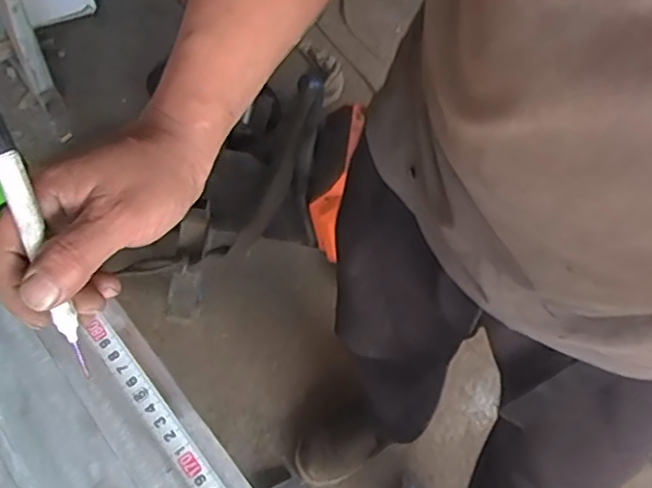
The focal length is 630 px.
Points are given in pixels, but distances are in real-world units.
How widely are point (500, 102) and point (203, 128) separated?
159 millimetres

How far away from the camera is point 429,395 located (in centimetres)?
103.9

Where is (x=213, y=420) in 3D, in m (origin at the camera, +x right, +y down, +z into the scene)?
(-0.224, 0.355, 1.251)

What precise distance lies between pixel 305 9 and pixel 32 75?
137.1cm

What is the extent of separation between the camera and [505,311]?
50.3 cm

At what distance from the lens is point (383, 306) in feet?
2.39

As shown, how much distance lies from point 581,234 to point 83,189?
0.828 ft

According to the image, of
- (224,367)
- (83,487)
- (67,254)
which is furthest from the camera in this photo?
(224,367)

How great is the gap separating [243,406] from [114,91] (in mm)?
886

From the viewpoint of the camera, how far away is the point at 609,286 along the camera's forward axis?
1.156 feet

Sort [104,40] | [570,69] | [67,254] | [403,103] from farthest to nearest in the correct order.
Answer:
[104,40]
[403,103]
[67,254]
[570,69]

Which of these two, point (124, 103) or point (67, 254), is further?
point (124, 103)

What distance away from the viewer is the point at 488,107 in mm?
313

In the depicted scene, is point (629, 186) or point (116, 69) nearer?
point (629, 186)

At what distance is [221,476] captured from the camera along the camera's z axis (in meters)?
0.35

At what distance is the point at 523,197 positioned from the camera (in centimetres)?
33.8

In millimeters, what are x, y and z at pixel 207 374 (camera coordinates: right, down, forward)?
(-245, 269, 1286)

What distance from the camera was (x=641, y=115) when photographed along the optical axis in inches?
9.87

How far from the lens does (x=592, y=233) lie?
0.32 metres

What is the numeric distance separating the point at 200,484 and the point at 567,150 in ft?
0.83

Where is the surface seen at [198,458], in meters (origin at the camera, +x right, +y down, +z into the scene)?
(-0.072, 0.121, 0.351)

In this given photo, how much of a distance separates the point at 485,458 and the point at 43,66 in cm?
135.5

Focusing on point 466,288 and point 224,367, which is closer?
point 466,288
